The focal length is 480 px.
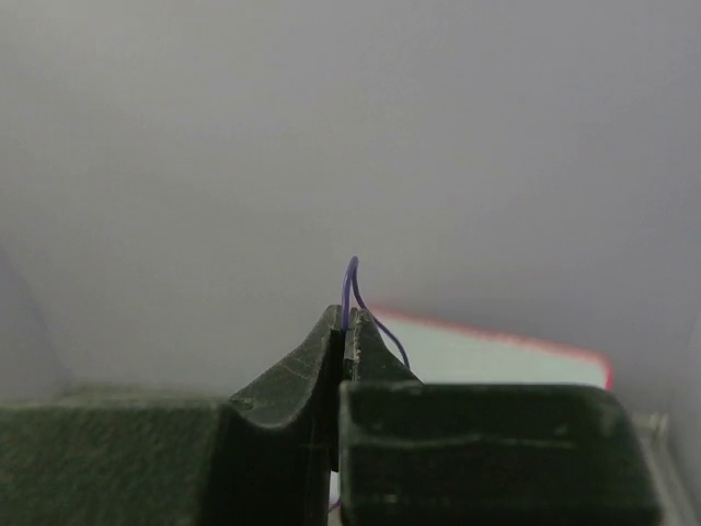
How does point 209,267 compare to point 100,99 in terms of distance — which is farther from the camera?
point 209,267

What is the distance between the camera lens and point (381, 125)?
0.650 metres

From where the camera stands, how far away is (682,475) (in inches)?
27.78

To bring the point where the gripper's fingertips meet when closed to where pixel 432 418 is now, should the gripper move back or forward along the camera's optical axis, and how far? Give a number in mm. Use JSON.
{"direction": "back", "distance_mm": 116}

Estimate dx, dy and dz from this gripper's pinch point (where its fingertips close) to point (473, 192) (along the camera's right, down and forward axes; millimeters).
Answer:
(175, -118, 519)

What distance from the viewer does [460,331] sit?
0.699m

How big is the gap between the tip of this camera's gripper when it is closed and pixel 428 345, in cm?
59.0

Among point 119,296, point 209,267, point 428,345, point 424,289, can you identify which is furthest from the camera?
point 119,296

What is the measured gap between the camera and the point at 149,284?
0.888m

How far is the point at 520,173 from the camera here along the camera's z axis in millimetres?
640

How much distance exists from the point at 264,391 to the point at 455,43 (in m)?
0.592

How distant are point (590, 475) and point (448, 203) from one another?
675 millimetres

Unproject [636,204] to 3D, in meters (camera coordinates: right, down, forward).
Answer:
(0.385, -0.079, 0.621)

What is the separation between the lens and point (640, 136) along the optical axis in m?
0.578

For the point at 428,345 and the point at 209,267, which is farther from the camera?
the point at 209,267

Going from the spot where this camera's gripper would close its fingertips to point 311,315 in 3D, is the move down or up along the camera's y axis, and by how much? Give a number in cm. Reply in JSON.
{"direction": "down", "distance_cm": 7.4}

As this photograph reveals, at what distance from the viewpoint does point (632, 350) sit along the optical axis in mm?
732

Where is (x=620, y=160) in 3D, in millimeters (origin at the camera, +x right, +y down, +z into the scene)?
(349, -133, 598)

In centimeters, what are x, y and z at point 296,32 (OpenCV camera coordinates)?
(-7.0, -29.6, 61.0)

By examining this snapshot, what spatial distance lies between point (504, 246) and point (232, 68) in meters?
0.460

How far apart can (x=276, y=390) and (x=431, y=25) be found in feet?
1.937

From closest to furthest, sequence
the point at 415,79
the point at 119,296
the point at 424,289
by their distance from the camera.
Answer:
the point at 415,79 < the point at 424,289 < the point at 119,296

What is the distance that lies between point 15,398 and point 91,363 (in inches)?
5.60

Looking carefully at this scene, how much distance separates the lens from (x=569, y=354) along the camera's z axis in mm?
611

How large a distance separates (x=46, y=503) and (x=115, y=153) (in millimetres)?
836

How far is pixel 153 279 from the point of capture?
0.881 m

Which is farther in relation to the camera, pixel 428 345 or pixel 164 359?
pixel 164 359
